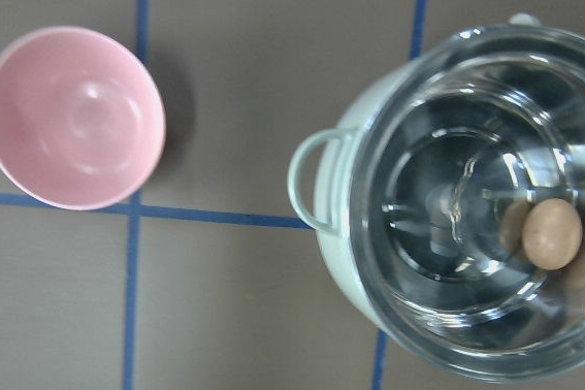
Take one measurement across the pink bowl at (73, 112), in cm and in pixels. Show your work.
Actual size ≈ 13.4 cm
Endpoints: (72, 27), (72, 208)
Size in the image = 208 - 27 = 181 px
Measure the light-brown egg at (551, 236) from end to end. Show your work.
Actual size ≈ 5.8 cm
Endpoints: (551, 198), (551, 268)
Size in the image = 268 - 198 = 70 px
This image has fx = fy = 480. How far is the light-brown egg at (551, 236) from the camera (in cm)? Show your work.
Distance = focal length * actual size / size in the image = 480 * 5.8 / 70 = 39.8 cm
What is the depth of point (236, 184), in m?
0.43
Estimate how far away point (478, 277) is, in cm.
41.8
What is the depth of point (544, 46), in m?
0.32
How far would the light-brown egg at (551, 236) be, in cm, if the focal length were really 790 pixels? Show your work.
Distance = focal length * actual size / size in the image = 790 * 5.8 / 70 = 65.5 cm
